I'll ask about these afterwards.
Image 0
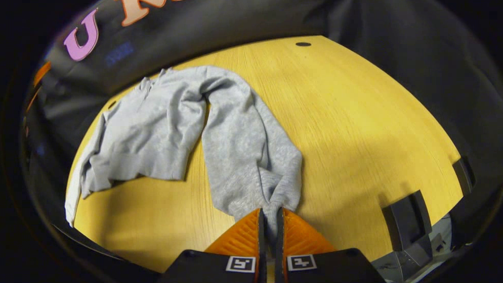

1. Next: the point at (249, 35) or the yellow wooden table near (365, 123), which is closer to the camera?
yellow wooden table near (365, 123)
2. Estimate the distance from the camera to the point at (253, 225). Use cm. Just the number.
10.6
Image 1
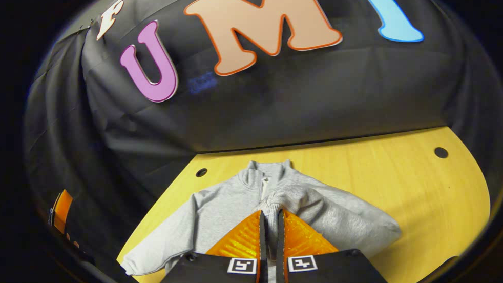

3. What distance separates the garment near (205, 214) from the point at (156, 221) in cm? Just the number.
25.3
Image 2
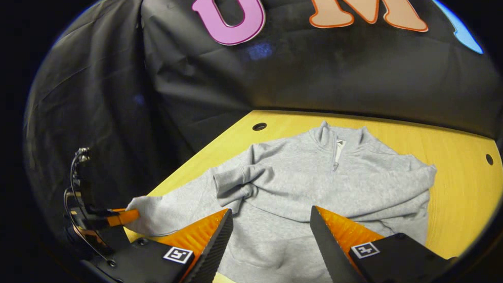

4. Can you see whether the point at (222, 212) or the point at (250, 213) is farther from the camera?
point at (250, 213)
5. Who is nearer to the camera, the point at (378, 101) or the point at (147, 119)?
point at (378, 101)
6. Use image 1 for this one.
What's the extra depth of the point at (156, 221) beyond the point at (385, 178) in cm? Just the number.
14.5
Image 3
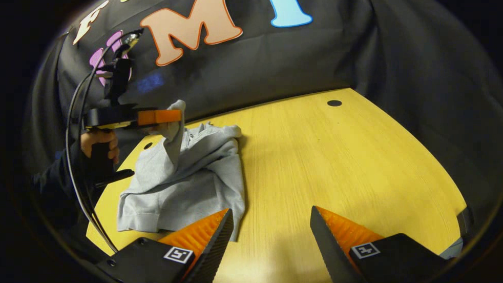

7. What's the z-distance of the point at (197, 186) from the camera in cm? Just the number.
35.6
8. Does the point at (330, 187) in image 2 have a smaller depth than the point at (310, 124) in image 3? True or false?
true
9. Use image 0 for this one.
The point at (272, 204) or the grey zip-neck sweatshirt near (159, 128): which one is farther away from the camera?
grey zip-neck sweatshirt near (159, 128)
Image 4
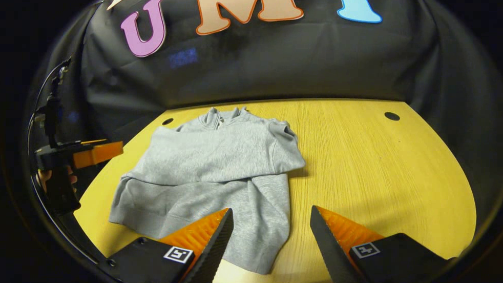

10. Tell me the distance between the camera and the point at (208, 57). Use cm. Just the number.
52.0
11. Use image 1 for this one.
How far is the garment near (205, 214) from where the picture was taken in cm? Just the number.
40.6
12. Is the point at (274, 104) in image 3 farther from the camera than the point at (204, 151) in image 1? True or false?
false
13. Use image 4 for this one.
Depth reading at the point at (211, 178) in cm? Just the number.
29.4
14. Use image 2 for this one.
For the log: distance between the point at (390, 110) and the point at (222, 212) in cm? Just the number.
52.5
